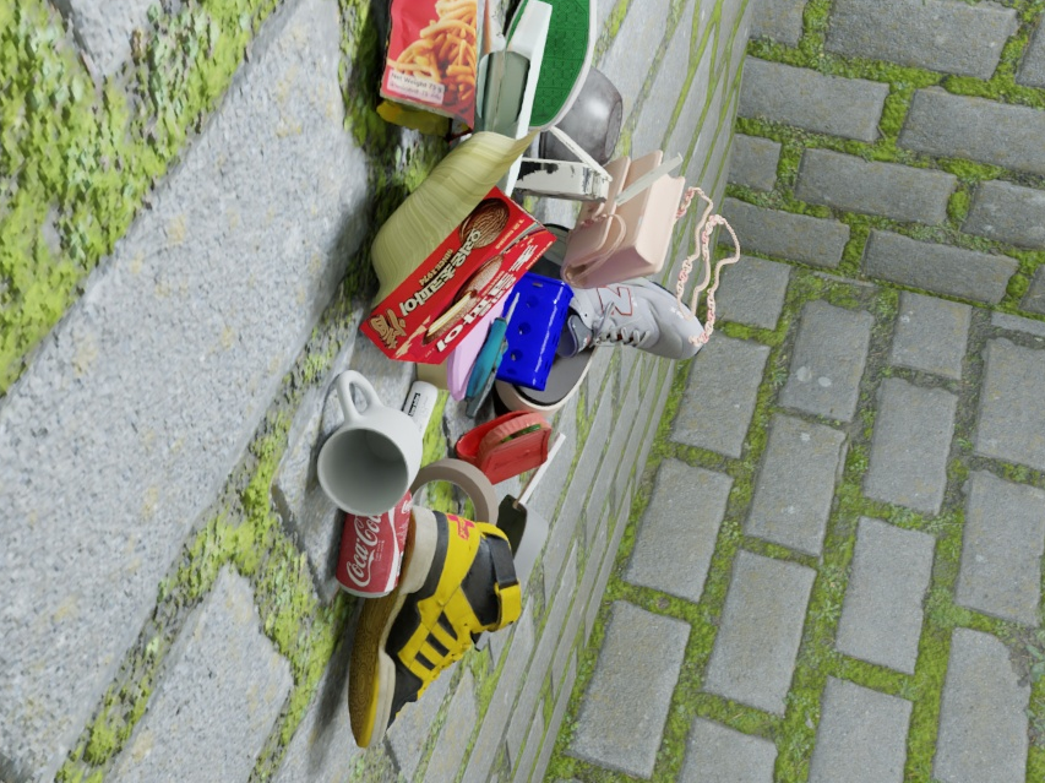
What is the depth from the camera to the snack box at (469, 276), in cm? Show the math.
Edge pixels: (524, 210), (386, 355)
Real span parallel to the image plane ≈ 16.5 cm
Span in the image = √((524 - 386)² + (355 - 210)²) = 200 px
Focal length ≈ 1120 px
Distance = focal length · real span / span in the image = 1120 · 16.5 / 200 = 92.4 cm
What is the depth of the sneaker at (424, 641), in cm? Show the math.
Edge pixels: (476, 521), (363, 748)
Real span parallel to the image plane ≈ 23.2 cm
Span in the image = √((476 - 363)² + (748 - 521)²) = 254 px
Distance = focal length · real span / span in the image = 1120 · 23.2 / 254 = 102.3 cm
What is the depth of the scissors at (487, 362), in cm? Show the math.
Edge pixels: (516, 291), (466, 416)
Real span parallel to the image plane ≈ 12.8 cm
Span in the image = √((516 - 466)² + (416 - 291)²) = 135 px
Distance = focal length · real span / span in the image = 1120 · 12.8 / 135 = 106.2 cm
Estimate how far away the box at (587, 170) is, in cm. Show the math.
Edge pixels: (510, 191), (681, 155)
Real span parallel to the image plane ≈ 17.9 cm
Span in the image = √((681 - 510)² + (191 - 155)²) = 175 px
Distance = focal length · real span / span in the image = 1120 · 17.9 / 175 = 114.6 cm
